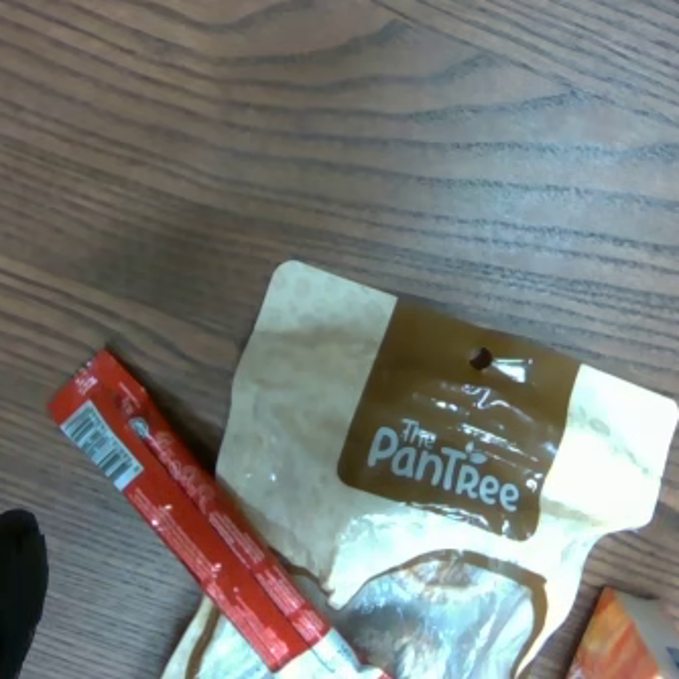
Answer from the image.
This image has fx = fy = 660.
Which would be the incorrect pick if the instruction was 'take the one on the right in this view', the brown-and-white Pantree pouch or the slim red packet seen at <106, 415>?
the slim red packet
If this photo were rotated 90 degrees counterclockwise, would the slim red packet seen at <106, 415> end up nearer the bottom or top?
bottom
